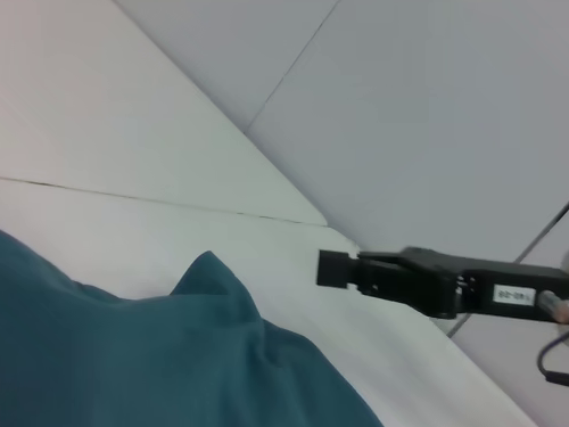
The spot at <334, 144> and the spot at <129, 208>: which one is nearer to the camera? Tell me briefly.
That's the spot at <129, 208>.
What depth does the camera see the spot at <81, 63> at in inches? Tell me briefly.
It's 28.6 inches away.
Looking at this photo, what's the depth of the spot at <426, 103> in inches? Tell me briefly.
The depth is 32.5 inches.
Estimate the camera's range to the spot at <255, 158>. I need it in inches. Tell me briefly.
The depth is 34.7 inches.
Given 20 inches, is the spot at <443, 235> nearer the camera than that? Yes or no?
No
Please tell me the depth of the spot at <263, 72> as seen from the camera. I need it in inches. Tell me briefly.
Depth: 37.1 inches.
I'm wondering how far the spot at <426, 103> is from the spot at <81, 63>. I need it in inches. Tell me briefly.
Straight line: 15.5 inches.
